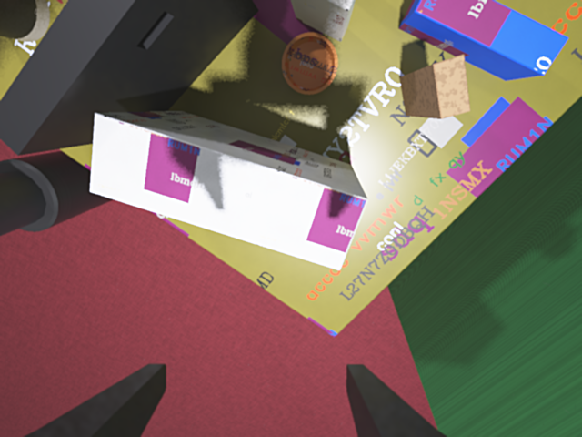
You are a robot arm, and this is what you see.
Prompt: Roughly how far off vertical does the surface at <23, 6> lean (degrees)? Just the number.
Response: 0

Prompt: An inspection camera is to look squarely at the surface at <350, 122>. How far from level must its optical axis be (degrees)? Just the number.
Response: 90

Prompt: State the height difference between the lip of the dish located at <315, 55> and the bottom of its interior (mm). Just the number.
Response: 13

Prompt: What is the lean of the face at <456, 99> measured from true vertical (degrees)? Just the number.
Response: 90

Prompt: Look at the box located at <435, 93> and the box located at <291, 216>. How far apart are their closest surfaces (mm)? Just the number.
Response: 72

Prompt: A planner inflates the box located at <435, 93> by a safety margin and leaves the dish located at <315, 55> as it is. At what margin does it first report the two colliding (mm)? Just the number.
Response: 61

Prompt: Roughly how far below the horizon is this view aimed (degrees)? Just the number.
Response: 70

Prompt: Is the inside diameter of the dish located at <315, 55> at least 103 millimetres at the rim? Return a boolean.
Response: false

